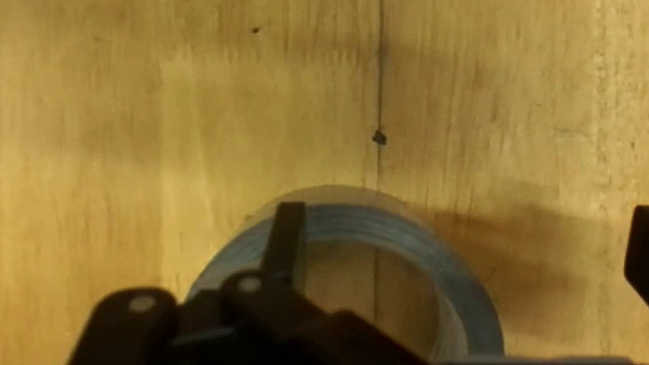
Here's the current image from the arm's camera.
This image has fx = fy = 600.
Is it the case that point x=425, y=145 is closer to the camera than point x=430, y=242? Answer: no
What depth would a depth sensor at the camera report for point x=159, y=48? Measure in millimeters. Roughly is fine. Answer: Depth: 212 mm.
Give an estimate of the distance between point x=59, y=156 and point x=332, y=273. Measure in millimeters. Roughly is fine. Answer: About 104 mm.
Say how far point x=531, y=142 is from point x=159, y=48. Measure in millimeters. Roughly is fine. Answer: Looks like 136 mm.
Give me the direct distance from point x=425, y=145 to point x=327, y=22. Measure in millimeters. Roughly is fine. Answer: Close to 56 mm.
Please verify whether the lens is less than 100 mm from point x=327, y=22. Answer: no
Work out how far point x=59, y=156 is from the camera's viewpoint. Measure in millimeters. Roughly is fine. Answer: Somewhere near 216 mm.
